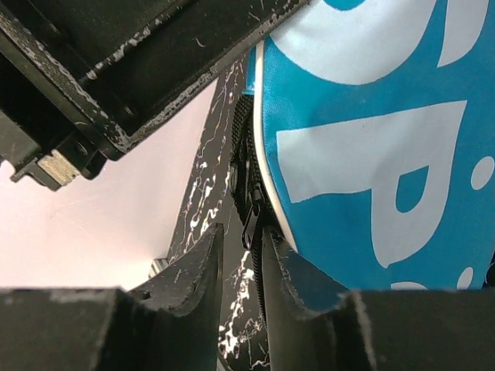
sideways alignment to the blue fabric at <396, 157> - 7.0 centimetres right
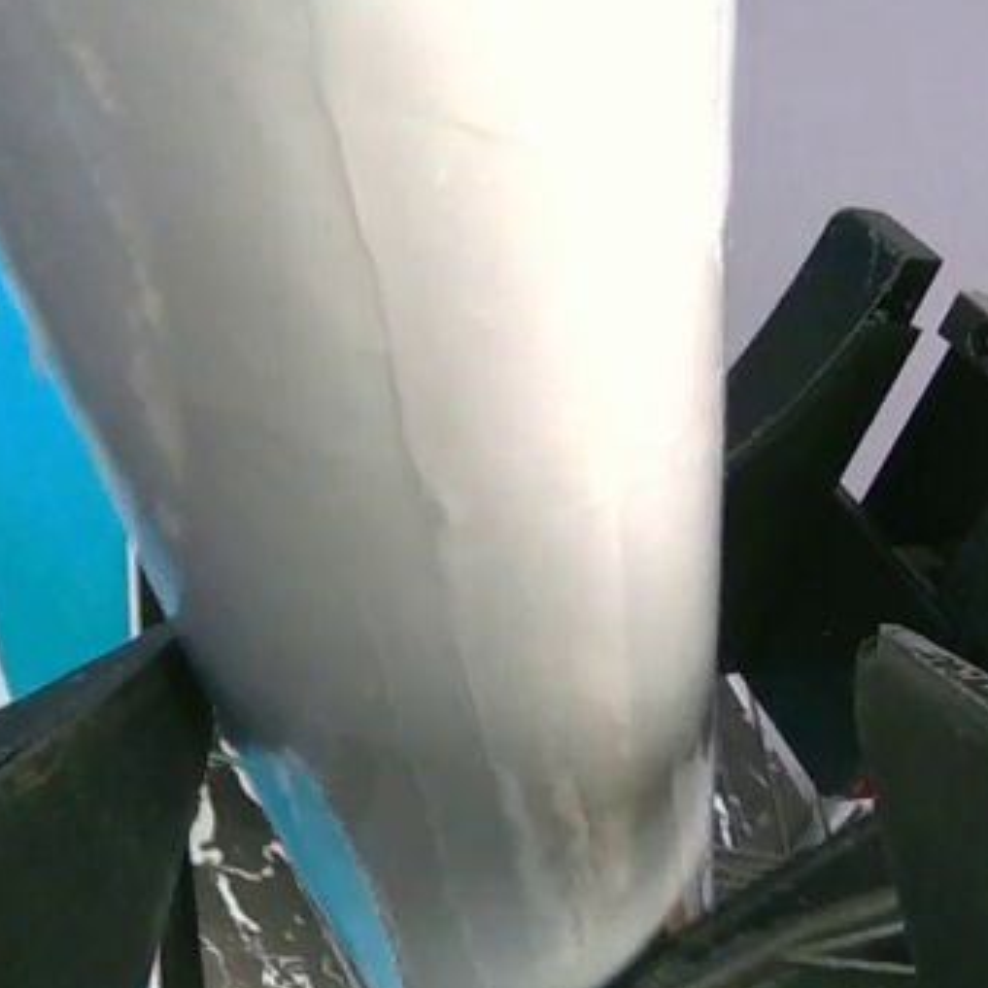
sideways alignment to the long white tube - 1.1 centimetres left
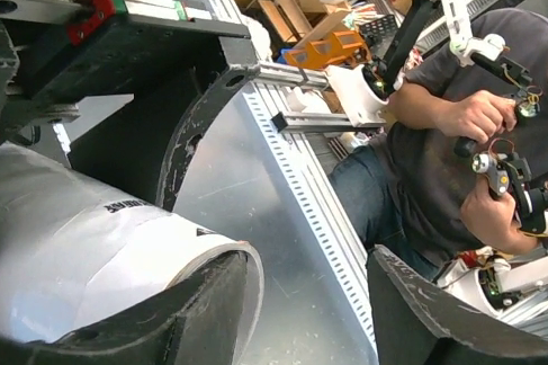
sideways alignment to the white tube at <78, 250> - 6.1 centimetres left
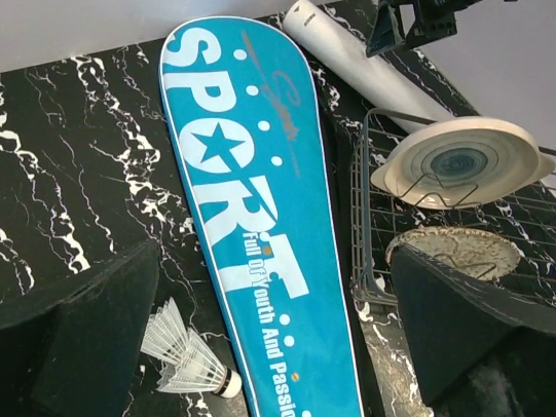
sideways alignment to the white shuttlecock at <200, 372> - 7.6 centimetres left
